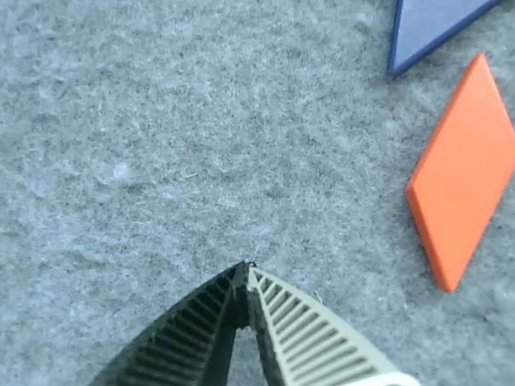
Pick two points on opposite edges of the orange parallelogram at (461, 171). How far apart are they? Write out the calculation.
Physical size ≈ 2.6 cm
Endpoints: (424, 153), (502, 191)
Size in the image = √((502 − 424)² + (191 − 153)²) = 87 px
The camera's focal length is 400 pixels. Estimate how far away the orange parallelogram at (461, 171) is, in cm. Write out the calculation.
Distance from the camera = focal length × physical size ÷ size in the image = 400 × 2.6 ÷ 87 = 12.0 cm
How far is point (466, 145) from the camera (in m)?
0.125
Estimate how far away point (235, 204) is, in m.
0.136
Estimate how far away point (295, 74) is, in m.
0.139
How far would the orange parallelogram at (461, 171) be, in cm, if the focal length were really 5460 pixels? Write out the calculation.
Distance from the camera = focal length × physical size ÷ size in the image = 5460 × 2.6 ÷ 87 = 163.2 cm
